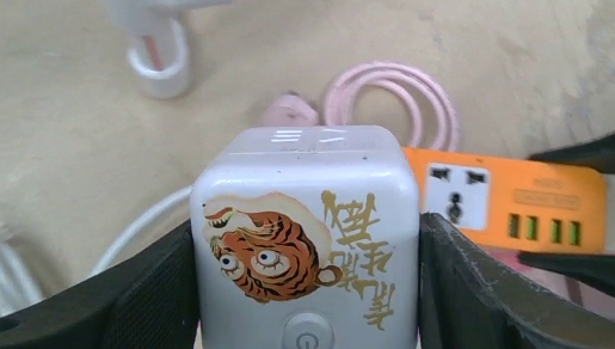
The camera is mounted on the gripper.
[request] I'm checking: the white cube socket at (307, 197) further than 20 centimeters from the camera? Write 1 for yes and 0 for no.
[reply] 0
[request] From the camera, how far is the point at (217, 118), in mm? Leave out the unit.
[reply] 363
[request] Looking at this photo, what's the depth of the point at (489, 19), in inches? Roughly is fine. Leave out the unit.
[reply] 16
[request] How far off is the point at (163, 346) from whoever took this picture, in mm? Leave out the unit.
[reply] 108
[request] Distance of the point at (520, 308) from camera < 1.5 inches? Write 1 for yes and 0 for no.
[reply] 0
